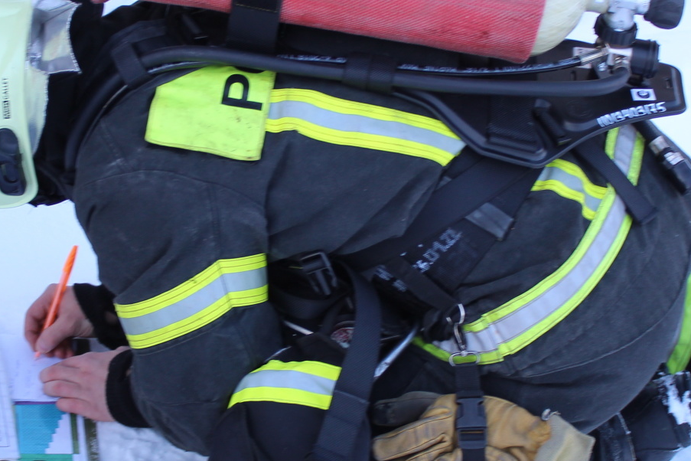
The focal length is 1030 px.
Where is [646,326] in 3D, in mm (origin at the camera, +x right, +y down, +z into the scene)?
(587, 188, 2081)

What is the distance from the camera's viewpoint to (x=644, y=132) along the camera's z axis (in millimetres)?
2201

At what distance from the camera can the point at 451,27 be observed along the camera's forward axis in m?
1.74

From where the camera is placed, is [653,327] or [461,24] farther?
[653,327]

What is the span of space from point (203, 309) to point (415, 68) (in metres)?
0.56

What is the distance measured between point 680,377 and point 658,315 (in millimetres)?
429

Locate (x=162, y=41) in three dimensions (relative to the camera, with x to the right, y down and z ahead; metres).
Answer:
(-0.33, -0.34, 1.86)

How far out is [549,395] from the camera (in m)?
2.08

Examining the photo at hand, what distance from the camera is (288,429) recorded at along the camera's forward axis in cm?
184

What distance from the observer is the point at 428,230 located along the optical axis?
194cm

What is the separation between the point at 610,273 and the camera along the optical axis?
2033 mm

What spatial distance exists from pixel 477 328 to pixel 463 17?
2.00 feet

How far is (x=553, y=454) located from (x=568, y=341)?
0.23 metres

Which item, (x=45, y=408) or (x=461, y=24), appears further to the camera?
(x=45, y=408)

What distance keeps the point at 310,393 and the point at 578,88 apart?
2.34 feet

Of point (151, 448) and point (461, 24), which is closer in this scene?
point (461, 24)

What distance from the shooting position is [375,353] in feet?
6.24

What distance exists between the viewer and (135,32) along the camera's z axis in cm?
188

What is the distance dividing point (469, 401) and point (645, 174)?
62cm

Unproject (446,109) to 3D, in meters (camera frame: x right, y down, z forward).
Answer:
(0.18, -0.22, 1.85)

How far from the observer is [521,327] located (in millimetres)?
1985
